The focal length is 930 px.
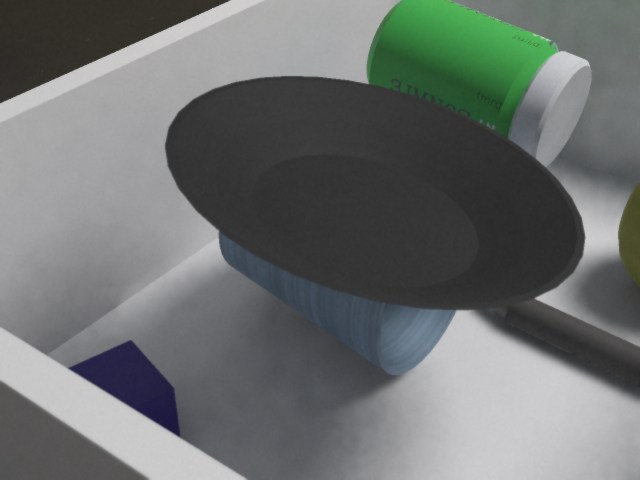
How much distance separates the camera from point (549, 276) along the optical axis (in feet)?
1.002

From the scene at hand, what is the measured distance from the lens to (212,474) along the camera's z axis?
0.216m

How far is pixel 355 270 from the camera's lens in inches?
12.35

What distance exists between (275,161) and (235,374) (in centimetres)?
10.5

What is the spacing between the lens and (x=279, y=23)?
1.561 feet

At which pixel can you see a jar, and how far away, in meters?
(482, 72), 0.423 meters

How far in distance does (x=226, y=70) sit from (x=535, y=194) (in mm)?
173

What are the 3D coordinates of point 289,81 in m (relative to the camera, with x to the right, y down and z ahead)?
(-0.013, -0.065, 0.384)

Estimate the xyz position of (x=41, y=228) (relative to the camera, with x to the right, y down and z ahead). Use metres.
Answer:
(-0.117, -0.005, 0.393)

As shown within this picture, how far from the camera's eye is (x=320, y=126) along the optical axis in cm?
38.1

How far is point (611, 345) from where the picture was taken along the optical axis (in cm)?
40.3

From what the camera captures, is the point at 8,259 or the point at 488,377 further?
the point at 488,377

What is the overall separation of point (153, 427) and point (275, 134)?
16.8 centimetres

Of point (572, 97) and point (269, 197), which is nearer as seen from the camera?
point (269, 197)

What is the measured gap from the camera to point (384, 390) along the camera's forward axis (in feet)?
1.321

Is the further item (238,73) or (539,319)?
(238,73)

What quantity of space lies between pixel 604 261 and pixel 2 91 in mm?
420

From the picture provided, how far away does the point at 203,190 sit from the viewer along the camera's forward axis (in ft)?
1.015
